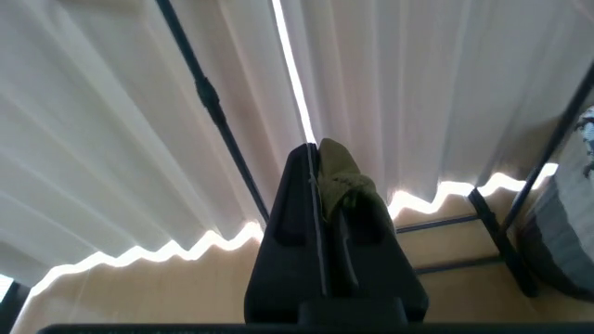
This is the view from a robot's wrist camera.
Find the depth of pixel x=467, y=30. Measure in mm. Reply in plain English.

Pixel x=467, y=30 lies at roughly 699 mm from the camera.

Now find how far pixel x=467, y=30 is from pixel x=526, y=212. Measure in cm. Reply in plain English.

The distance separating pixel x=526, y=212 and pixel x=467, y=30 is roughly 69.6 cm.

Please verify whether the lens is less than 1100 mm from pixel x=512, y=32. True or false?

True

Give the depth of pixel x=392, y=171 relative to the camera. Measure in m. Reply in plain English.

Pixel x=392, y=171 lies at roughly 1.067 m from the camera.

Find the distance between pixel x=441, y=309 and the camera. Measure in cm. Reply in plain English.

From the lens, pixel x=441, y=309 is about 98.3 cm away.

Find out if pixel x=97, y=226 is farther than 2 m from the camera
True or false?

False

